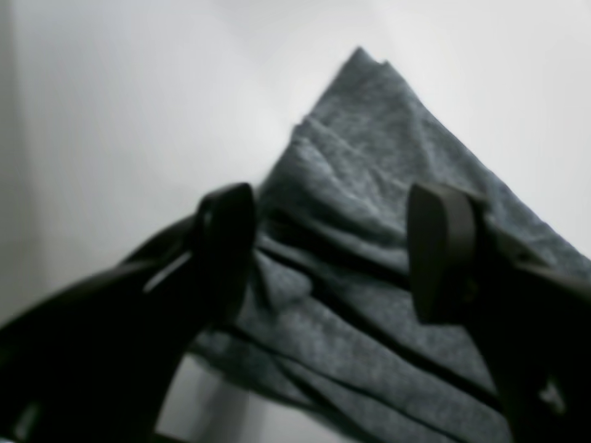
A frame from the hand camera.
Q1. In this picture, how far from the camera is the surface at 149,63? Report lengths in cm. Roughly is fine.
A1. 18 cm

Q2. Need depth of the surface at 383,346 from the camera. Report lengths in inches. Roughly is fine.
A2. 7 in

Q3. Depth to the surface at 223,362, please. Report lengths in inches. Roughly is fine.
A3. 6 in

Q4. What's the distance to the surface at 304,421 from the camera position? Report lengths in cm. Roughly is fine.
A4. 17 cm

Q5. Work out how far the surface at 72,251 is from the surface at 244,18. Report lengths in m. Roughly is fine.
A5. 0.15 m

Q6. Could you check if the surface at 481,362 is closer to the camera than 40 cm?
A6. Yes

